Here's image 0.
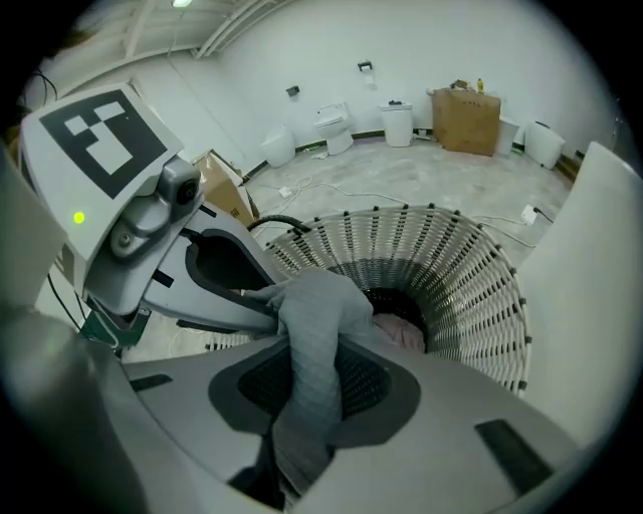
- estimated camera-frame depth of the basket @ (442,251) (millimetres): 215
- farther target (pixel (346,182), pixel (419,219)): pixel (346,182)
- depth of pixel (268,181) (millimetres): 1850
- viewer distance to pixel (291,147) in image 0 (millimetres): 2115
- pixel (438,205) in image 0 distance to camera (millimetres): 699
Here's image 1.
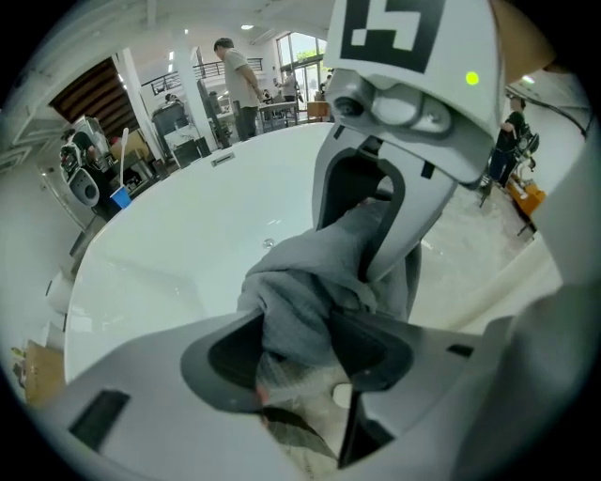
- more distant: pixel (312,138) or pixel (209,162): pixel (312,138)
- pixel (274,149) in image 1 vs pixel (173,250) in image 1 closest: pixel (173,250) in image 1
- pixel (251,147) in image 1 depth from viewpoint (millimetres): 575
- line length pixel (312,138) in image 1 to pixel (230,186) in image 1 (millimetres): 553
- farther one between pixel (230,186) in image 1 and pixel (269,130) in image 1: pixel (269,130) in image 1
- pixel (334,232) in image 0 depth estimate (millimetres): 254
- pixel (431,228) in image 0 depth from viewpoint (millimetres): 206
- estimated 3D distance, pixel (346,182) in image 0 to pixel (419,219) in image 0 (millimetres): 1098
